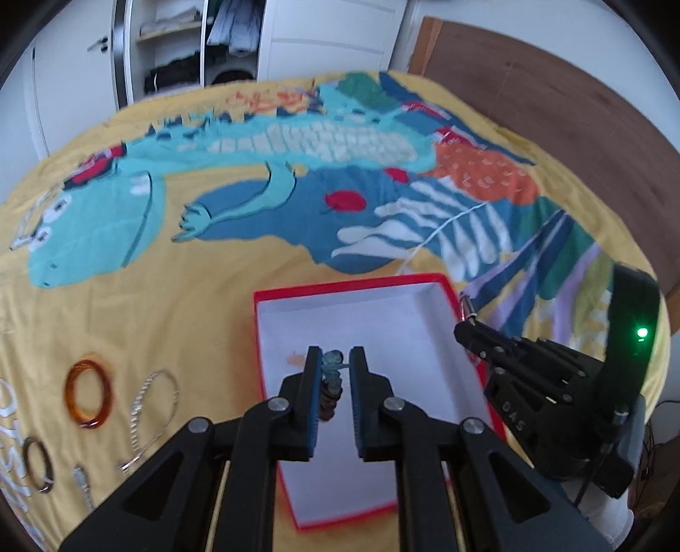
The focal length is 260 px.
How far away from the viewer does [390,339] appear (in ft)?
0.857

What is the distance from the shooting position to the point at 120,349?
19.5 cm

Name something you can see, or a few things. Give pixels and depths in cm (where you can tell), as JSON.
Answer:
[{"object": "amber bangle", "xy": [88, 393]}, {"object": "dark ring-shaped bangle", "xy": [38, 469]}, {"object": "red box", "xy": [442, 283], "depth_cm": 27.6}, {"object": "wooden headboard", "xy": [531, 85]}, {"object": "silver chain bracelet", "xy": [154, 414]}]

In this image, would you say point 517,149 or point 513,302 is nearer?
point 513,302

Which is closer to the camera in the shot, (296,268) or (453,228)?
(296,268)

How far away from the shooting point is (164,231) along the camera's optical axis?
288 mm

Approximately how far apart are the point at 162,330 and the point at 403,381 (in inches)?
9.75

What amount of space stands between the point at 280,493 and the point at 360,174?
1.483 ft

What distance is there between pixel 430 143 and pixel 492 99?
0.545 metres

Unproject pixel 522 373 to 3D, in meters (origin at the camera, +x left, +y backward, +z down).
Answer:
(-0.112, -0.122, 0.053)

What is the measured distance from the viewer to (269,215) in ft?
1.074

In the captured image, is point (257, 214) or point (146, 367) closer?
point (146, 367)

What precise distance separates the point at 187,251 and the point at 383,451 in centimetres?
30.1

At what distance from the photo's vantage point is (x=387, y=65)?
109.3 centimetres

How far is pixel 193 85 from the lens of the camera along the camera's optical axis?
88.9 centimetres

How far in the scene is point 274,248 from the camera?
295 millimetres

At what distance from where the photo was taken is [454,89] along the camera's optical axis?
0.809 m

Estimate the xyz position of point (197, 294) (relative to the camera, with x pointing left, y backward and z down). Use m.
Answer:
(0.146, -0.248, 0.009)
